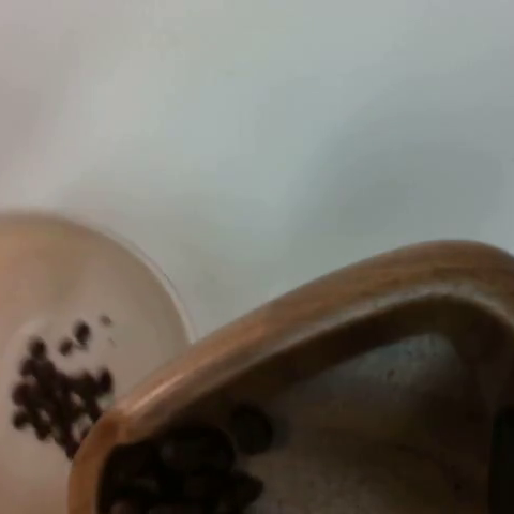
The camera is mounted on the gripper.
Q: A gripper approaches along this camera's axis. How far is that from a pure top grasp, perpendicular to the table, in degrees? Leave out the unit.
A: 15
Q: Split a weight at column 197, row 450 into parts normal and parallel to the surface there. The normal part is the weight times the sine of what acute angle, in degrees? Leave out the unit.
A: 65
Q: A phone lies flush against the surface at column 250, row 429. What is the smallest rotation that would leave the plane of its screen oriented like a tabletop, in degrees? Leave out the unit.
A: 32
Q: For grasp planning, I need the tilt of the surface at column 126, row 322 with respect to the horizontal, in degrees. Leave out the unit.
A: 1
